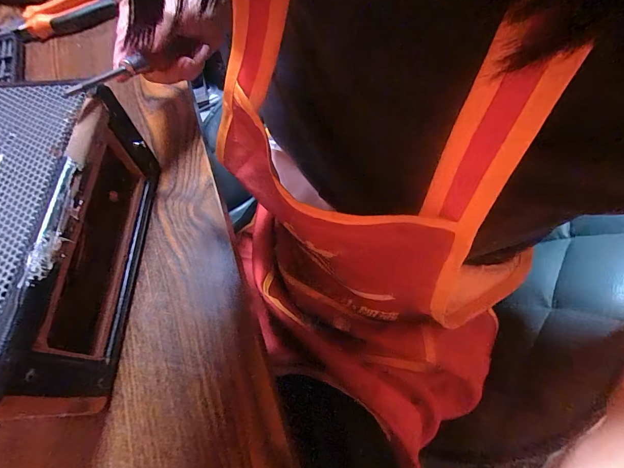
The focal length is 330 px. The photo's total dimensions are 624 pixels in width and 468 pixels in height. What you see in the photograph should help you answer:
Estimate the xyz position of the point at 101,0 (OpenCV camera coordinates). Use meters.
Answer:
(-0.261, -0.288, 0.401)

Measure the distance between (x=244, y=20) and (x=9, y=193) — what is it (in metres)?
0.170

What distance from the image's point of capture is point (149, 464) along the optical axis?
20.4 centimetres

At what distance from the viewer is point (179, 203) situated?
29.0 cm

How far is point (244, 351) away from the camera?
0.767 feet

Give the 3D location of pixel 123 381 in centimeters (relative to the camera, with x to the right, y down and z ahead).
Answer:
(-13.2, 10.3, 22.5)

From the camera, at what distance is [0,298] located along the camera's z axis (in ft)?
0.507

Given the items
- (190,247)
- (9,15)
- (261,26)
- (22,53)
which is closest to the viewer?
(261,26)

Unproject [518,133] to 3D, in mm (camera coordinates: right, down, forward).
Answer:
(84, -41, 138)

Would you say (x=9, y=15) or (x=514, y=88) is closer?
(x=514, y=88)

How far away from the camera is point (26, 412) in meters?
0.155

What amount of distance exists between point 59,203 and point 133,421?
0.147m

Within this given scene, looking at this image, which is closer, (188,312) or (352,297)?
(188,312)

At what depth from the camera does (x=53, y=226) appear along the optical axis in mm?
177

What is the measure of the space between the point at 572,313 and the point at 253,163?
424 millimetres

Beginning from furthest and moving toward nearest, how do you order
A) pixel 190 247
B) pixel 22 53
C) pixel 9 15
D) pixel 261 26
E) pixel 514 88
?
pixel 9 15
pixel 22 53
pixel 190 247
pixel 261 26
pixel 514 88

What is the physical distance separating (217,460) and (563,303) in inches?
17.31

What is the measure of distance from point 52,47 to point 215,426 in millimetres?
447

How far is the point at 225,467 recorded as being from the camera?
20.3 cm

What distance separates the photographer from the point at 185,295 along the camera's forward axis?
254 mm

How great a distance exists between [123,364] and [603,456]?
34.5 cm

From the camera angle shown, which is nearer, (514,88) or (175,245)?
(514,88)

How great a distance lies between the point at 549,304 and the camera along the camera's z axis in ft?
1.447
